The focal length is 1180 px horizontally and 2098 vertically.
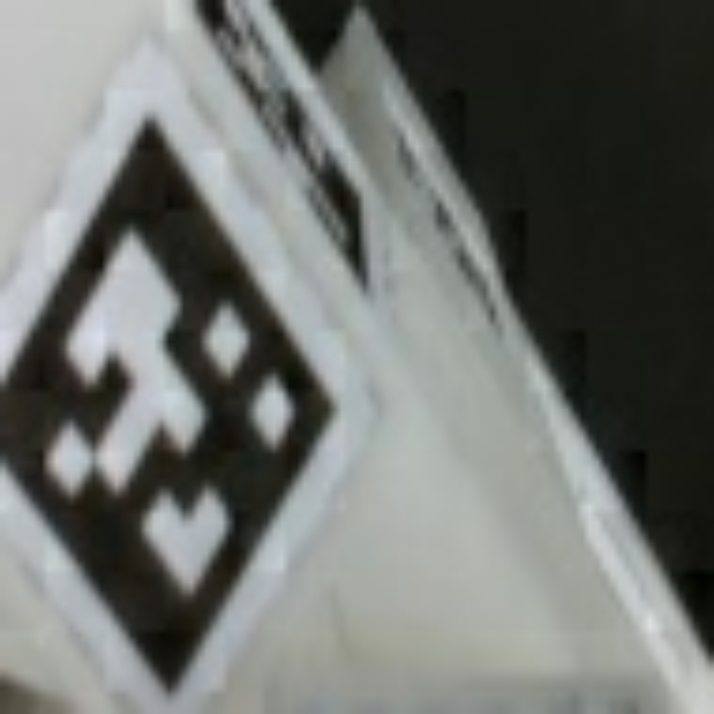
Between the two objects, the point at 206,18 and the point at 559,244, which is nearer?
the point at 206,18

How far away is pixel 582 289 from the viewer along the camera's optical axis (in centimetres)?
20.2

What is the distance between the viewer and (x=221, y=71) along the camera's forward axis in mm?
91

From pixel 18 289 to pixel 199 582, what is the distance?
20 mm

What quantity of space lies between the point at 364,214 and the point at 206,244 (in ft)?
0.063

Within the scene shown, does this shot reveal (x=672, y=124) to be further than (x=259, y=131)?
Yes

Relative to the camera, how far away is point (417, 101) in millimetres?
193

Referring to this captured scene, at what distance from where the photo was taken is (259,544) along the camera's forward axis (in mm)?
98

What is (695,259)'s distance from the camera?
202mm

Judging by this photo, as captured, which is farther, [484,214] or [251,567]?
[484,214]

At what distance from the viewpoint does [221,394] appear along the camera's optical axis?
0.096m

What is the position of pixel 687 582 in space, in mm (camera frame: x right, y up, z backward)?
(61, -23, -215)

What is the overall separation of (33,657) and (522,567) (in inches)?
1.69

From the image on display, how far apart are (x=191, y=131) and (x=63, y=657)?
0.028 meters

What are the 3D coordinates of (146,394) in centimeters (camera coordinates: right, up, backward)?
(-1.7, -0.2, -9.5)

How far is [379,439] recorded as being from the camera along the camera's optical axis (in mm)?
97

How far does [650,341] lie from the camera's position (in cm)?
20.5

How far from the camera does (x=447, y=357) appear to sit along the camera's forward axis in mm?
106

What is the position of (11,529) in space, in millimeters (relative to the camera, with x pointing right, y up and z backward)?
(-28, -8, -97)

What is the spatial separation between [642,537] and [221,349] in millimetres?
134
